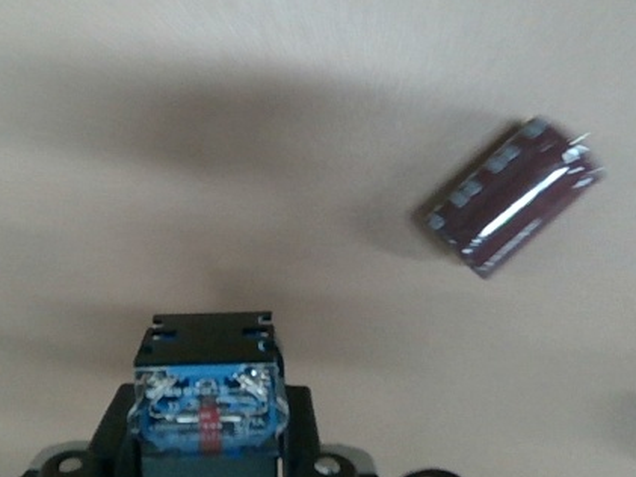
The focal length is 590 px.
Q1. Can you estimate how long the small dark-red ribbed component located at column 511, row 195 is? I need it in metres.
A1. Around 0.053 m

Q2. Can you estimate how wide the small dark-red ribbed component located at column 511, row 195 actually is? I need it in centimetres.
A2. Around 2.9 cm

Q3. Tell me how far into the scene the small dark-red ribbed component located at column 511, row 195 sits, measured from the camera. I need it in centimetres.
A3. Around 18.9 cm

